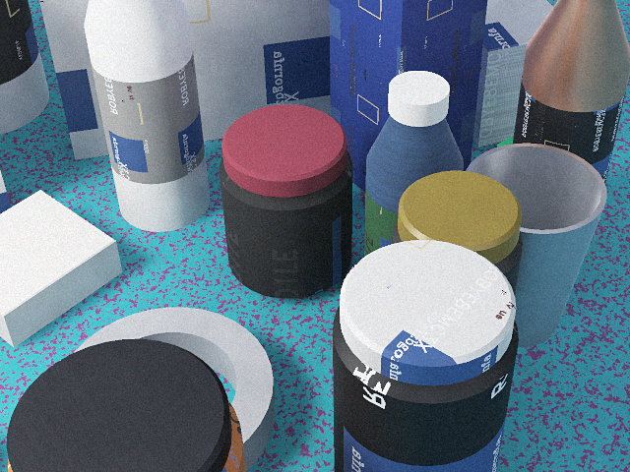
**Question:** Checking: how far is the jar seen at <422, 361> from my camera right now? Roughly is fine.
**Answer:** 15 inches

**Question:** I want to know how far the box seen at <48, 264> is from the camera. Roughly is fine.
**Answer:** 24 inches

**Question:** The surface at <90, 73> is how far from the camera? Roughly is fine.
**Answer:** 27 inches

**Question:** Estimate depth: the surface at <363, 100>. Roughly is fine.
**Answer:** 25 inches

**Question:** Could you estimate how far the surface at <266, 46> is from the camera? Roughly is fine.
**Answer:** 27 inches

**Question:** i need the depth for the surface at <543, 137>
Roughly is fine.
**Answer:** 23 inches

